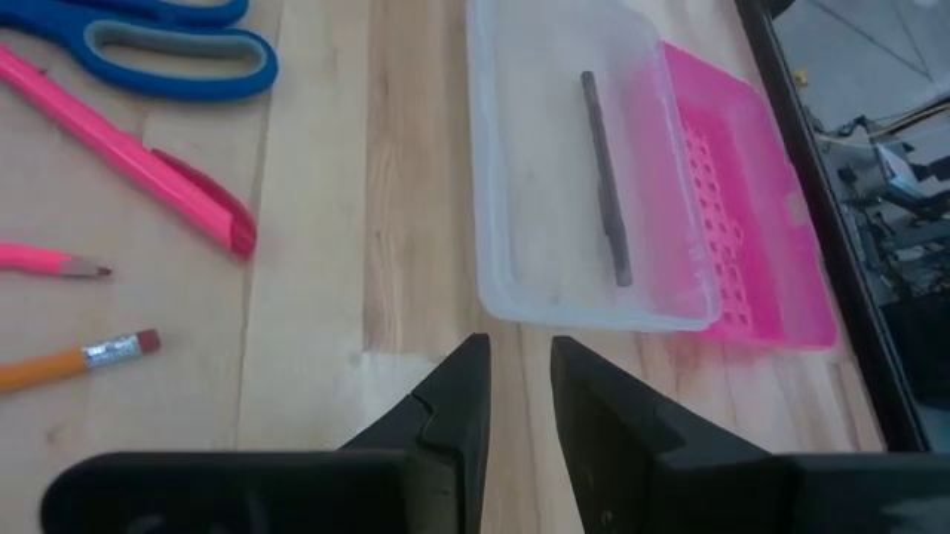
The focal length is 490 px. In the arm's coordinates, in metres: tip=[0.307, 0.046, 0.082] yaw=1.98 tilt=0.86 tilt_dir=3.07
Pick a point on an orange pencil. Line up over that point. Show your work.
Orange pencil: at (51, 368)
Where the gripper would land: (382, 398)
Offset right in the image ≈ -0.106 m
Offset up in the image ≈ 0.002 m
Image right, in the arm's axes = (cos(yaw), sin(yaw)) = (cos(1.98), sin(1.98)) = (-0.398, 0.917)
Image up, in the arm's axes = (-sin(yaw), cos(yaw)) = (-0.917, -0.398)
Move = offset right × image right + offset up × image up = -0.106 × (-0.398, 0.917) + 0.002 × (-0.917, -0.398) = (0.040, -0.098) m
Goal = tip + move = (0.307, 0.046) + (0.040, -0.098) = (0.347, -0.052) m
Length of the move = √(0.040² + (-0.098)²) = 0.106 m
Already lined up (within 0.02 m)? 0.106 ≥ 0.02, so no
